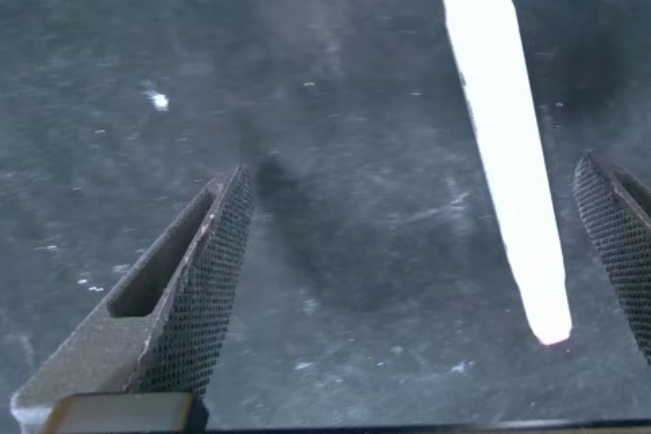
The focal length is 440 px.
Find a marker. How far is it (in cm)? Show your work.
Location: (503, 137)
Edges: (479, 148), (541, 135)
Size in the image = √((541 - 479)² + (148 - 135)²) = 63 px
Real size ≈ 2.0 cm
Distance = focal length × real size / size in the image = 440 × 2.0 / 63 = 14.0 cm
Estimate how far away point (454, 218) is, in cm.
14.8
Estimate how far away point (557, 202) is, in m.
0.149
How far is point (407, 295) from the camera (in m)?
0.159
